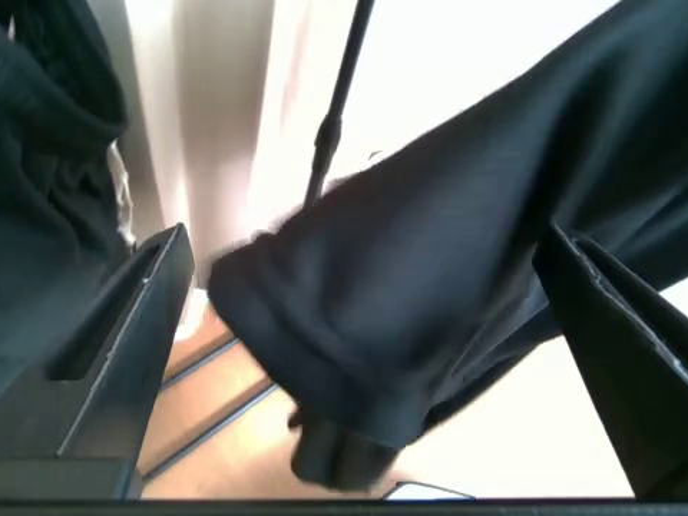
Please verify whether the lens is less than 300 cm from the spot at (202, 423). yep
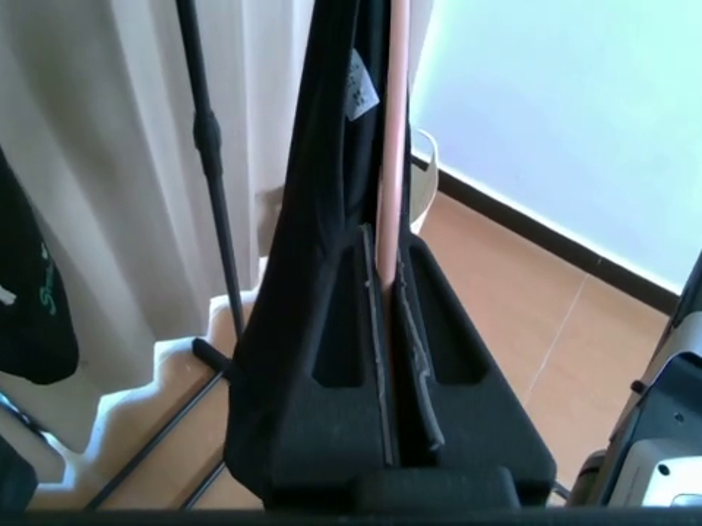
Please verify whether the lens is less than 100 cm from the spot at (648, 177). nope
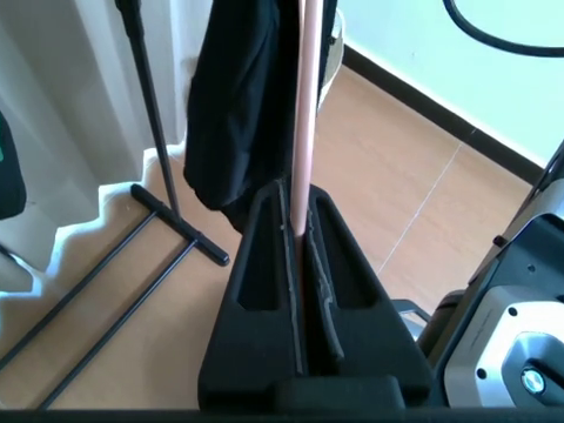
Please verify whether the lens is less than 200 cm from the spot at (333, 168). yep
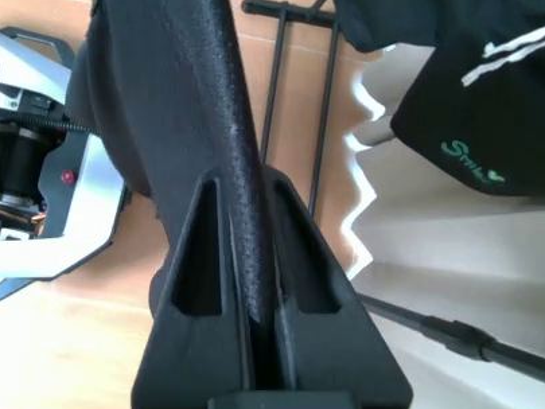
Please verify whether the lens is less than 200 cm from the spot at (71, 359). yep
